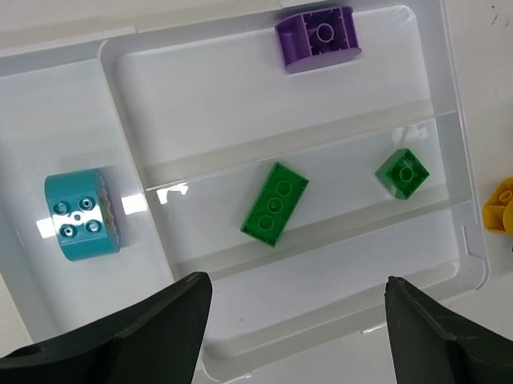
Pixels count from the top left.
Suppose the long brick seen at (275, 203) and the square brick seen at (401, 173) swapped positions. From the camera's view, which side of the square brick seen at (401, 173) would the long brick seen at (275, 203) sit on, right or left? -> right
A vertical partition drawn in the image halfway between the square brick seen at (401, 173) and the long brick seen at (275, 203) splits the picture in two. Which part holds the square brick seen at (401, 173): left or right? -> right
